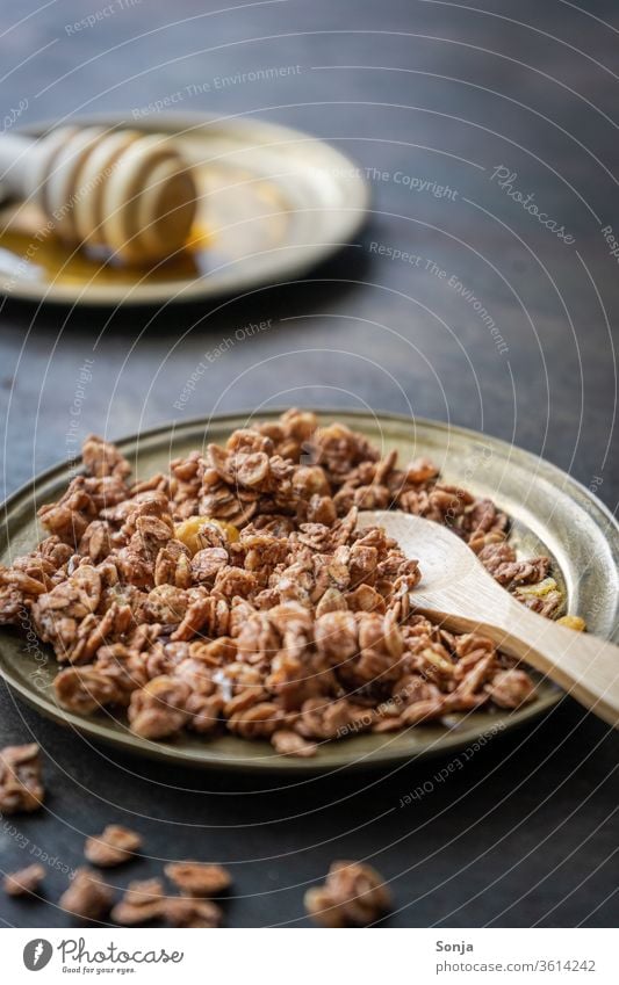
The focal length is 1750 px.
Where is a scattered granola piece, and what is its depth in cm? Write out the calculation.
Pixel: (348, 897)
Edge pixels: (306, 906), (387, 889)
Size in the image = √((387 - 306)² + (906 - 889)²) = 83 px
Real size ≈ 2.3 cm
Depth = focal length · real size / size in the image = 1750 · 2.3 / 83 = 48.5 cm
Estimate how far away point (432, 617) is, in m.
0.562
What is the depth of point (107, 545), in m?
0.585
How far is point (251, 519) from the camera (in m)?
0.602
